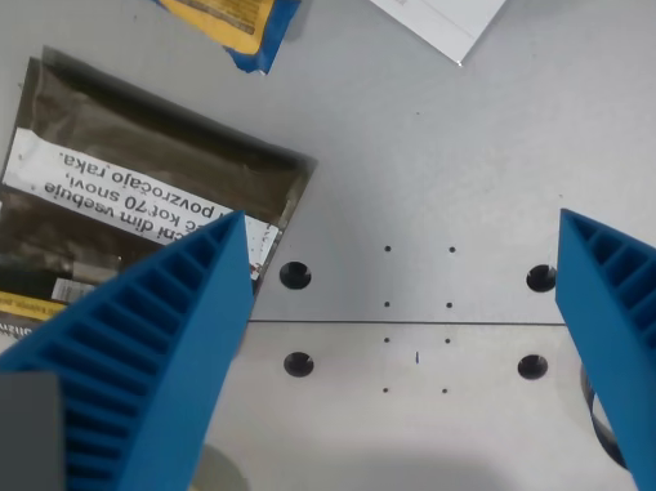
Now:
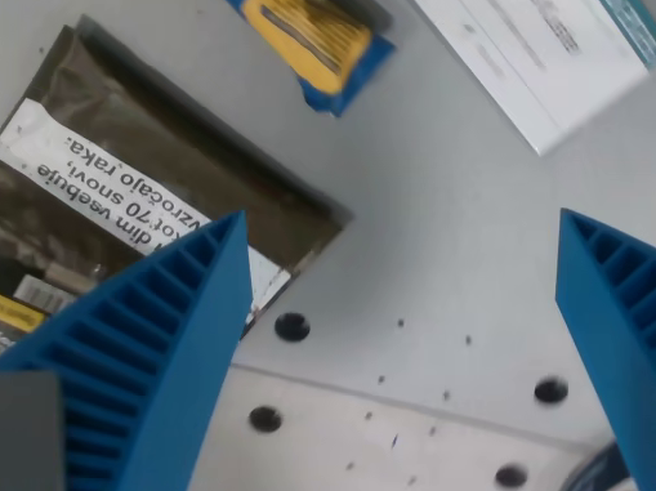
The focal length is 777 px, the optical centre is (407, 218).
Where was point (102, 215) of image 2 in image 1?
[107, 214]
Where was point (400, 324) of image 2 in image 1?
[387, 249]
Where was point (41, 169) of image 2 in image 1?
[47, 187]
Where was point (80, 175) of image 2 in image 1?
[79, 184]
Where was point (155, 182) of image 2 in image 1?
[141, 174]
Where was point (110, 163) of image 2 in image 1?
[99, 166]
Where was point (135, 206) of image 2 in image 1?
[132, 199]
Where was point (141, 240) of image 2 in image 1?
[145, 228]
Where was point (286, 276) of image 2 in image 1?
[275, 230]
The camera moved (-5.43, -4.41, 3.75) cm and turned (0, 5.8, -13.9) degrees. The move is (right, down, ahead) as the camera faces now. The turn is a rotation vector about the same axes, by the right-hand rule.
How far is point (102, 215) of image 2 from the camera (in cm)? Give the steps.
Match in image 1: (107, 214)
Lens distortion: small
Without the rotation = (107, 214) rotated by (0, -5.8, 13.9) degrees = (24, 129)
Disparity in y = 129 - 215 = -86 px
Pixels from centre = 129 - 218 = -89 px
Depth = (focal length * move down - pixels from centre * move ahead) / disparity = (777 * (-4.41) - (-89) * 3.75) / (-86) = (-3426.57 - (-333.75)) / (-86) = -3092.82 / (-86) = 36.0 cm
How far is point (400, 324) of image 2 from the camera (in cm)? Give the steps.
Match in image 1: (387, 249)
Lens distortion: small
Without the rotation = (387, 249) rotated by (0, -5.8, 13.9) degrees = (302, 234)
Disparity in x = 302 - 400 = -98 px
Pixels from centre = 302 - 407 = -105 px
Depth = (focal length * move right - pixels from centre * move ahead) / disparity = (777 * (-5.43) - (-105) * 3.75) / (-98) = (-4219.11 - (-393.75)) / (-98) = -3825.36 / (-98) = 39.0 cm
